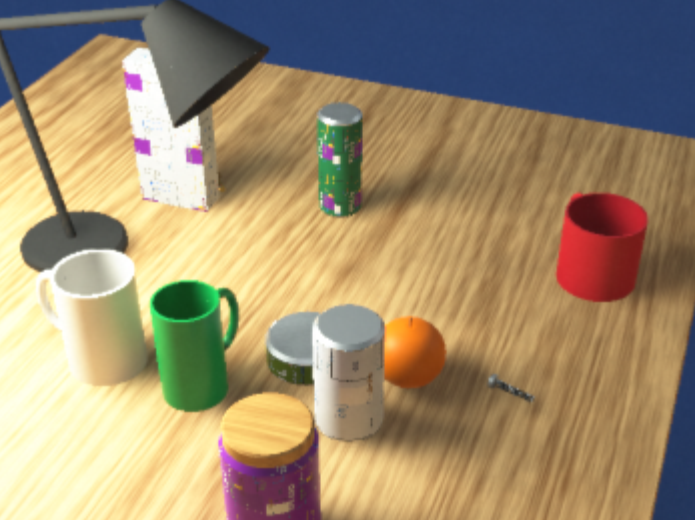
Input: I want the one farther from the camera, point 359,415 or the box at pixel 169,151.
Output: the box at pixel 169,151
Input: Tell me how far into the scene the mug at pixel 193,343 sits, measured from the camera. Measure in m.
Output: 1.014 metres
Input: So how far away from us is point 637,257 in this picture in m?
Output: 1.190 metres
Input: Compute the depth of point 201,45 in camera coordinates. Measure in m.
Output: 0.992 metres
